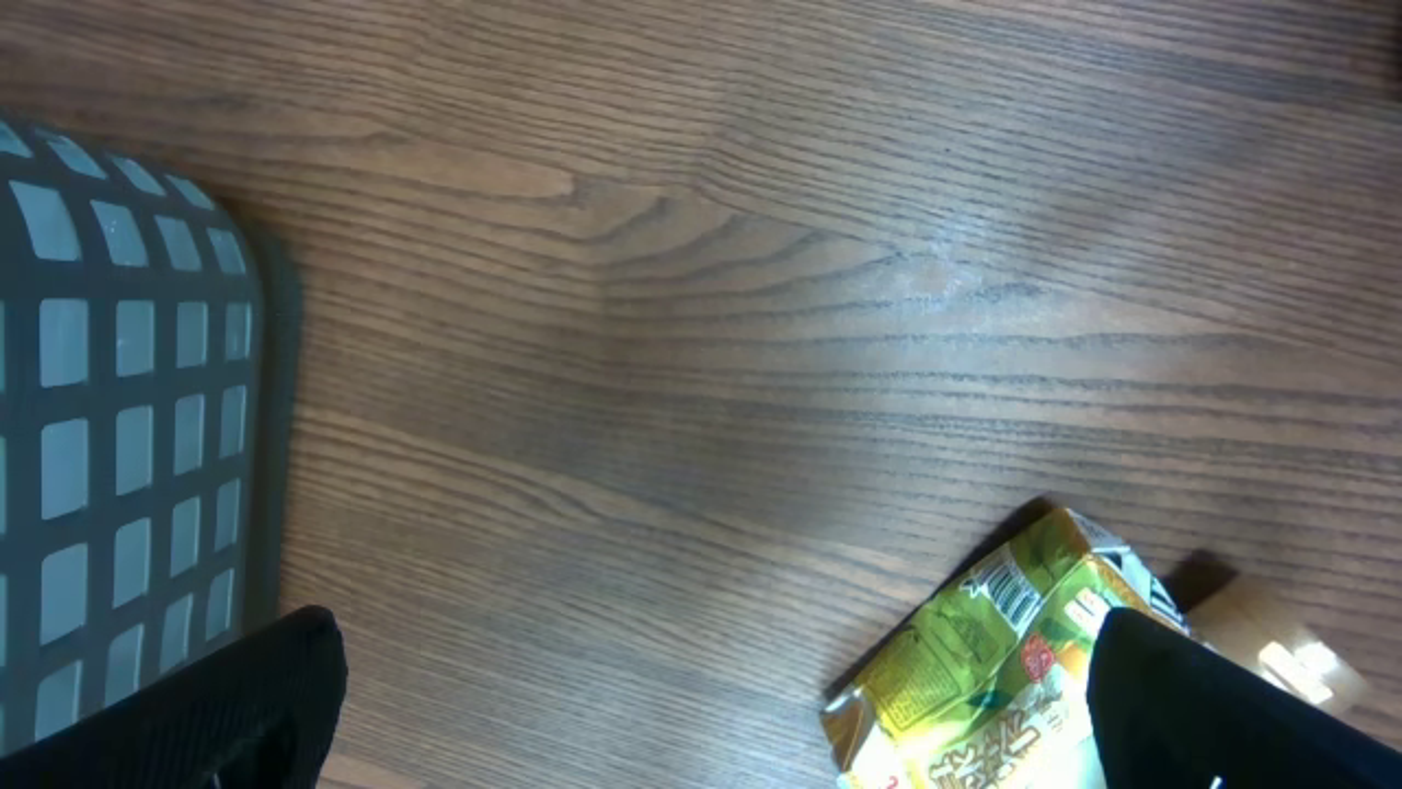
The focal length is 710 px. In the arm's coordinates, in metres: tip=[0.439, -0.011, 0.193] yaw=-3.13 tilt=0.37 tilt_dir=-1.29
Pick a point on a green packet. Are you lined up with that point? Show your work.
Green packet: at (956, 715)
Spot straight below the gripper: (751, 430)
Gap right in the picture ~ 0.078 m
Gap up in the picture ~ -0.098 m
Picture right, in the arm's axes = (cos(yaw), sin(yaw)) = (cos(-3.13), sin(-3.13)) = (-1.000, -0.012)
Picture up, in the arm's axes = (-sin(yaw), cos(yaw)) = (0.012, -1.000)
Move = gap right * picture right + gap up * picture up = 0.078 * (-1.000, -0.012) + (-0.098) * (0.012, -1.000) = (-0.079, 0.097) m
Target = tip + move = (0.439, -0.011) + (-0.079, 0.097) = (0.360, 0.086) m
Length of the move = sqrt((-0.079)**2 + 0.097**2) = 0.125 m
Lined up (within 0.02 m)? 0.125 >= 0.02, so no
